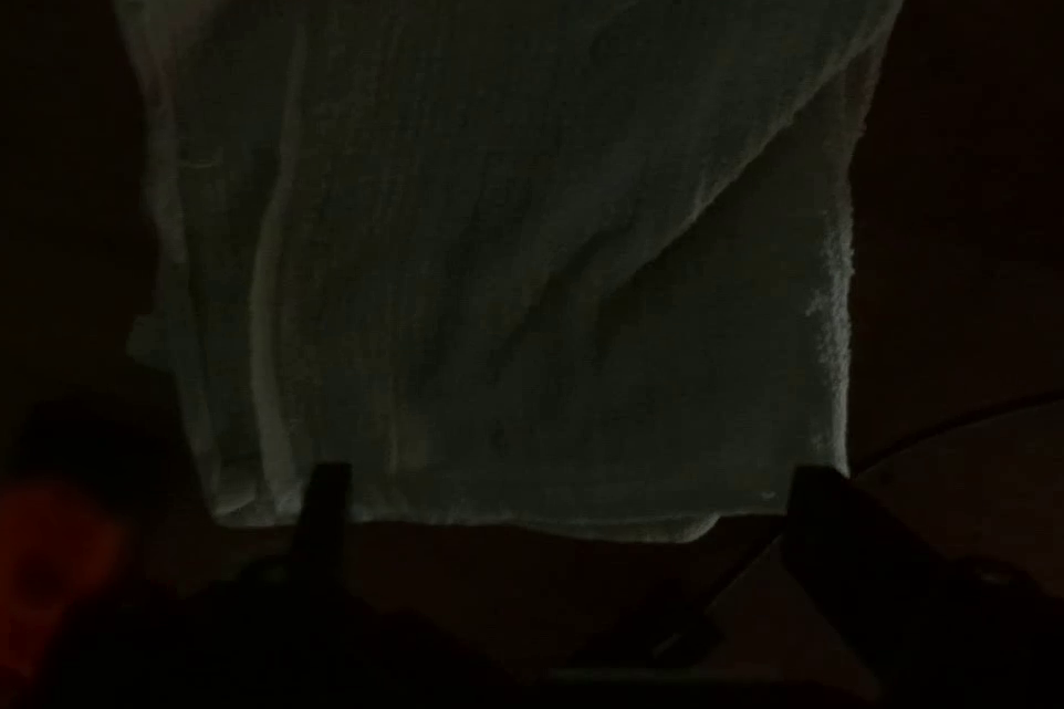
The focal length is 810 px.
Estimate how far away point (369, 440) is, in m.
0.25
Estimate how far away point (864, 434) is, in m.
0.27
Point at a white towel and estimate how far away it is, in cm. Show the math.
Pixel: (525, 275)
Edge pixels: (159, 260), (851, 260)
Apparent size = 851 − 159 = 692 px
True size ≈ 20.4 cm
Distance from the camera = focal length × true size ÷ apparent size = 810 × 20.4 ÷ 692 = 23.9 cm
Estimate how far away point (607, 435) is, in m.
0.25
